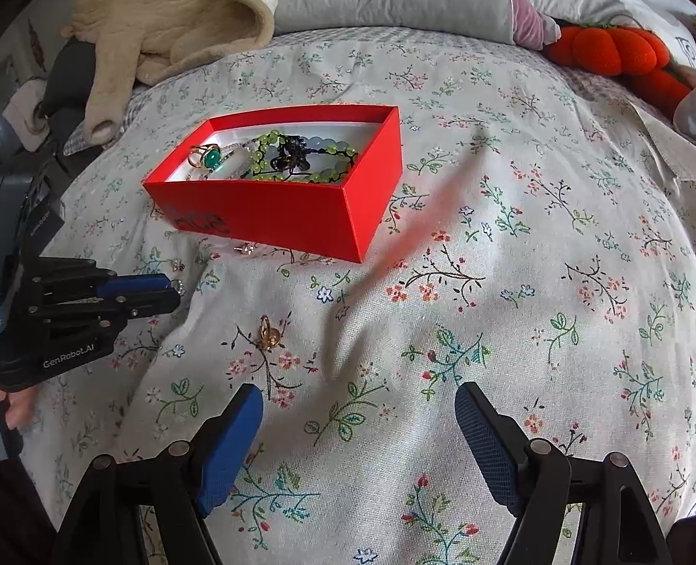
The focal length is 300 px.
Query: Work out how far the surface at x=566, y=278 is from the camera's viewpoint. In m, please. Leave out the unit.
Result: 0.154
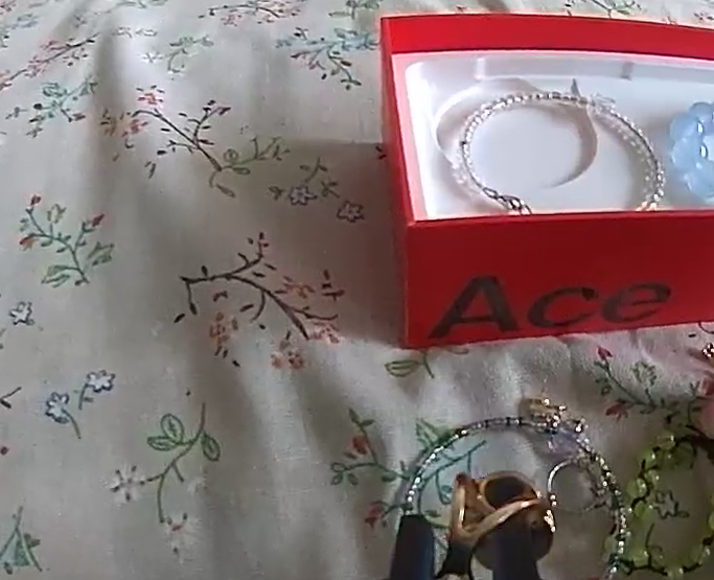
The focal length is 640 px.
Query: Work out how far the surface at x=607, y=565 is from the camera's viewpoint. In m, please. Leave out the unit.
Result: 0.149
